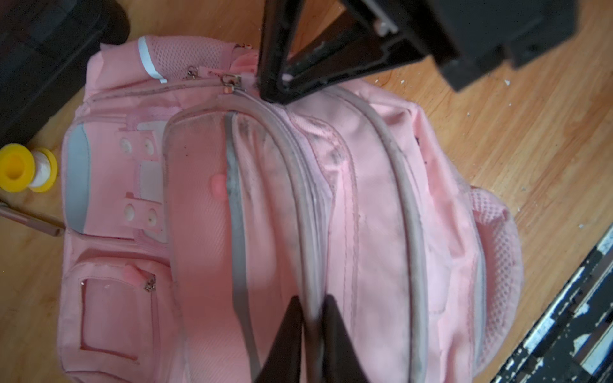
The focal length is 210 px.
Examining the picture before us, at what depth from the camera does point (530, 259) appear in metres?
0.215

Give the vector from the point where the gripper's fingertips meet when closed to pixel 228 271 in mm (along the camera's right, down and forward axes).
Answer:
(-48, -3, 34)

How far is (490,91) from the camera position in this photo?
0.734 feet

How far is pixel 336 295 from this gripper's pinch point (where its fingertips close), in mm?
16

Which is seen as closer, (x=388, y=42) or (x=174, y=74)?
(x=388, y=42)

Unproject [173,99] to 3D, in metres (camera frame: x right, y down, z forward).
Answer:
(-0.119, -0.069, 0.186)

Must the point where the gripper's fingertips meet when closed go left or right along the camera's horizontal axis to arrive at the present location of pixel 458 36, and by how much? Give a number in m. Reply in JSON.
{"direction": "right", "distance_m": 0.041}

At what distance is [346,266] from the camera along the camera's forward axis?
0.348 feet

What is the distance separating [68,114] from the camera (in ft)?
0.957

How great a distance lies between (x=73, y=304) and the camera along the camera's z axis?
229 millimetres

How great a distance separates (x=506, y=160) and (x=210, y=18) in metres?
0.372

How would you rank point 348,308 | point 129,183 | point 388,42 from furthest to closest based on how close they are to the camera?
point 129,183 > point 348,308 > point 388,42

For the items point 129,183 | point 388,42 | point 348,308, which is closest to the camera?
point 388,42

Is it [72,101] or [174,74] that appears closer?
[174,74]

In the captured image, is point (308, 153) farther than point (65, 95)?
No

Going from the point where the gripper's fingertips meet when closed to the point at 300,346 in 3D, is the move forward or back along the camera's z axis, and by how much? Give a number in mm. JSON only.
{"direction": "back", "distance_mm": 23}

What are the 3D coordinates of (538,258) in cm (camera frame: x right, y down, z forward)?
(22.6, 6.9, 21.4)

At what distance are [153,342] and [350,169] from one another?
0.242m

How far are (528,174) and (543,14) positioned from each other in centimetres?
23.4

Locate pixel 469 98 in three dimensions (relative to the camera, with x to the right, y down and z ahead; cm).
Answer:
(16.7, -8.5, 22.6)

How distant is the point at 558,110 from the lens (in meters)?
0.215

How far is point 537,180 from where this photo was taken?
0.708 feet

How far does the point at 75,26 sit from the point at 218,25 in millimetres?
145

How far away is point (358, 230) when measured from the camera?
0.107m

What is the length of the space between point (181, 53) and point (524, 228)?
37.7 centimetres

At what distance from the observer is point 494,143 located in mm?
222

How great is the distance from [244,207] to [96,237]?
0.221 metres
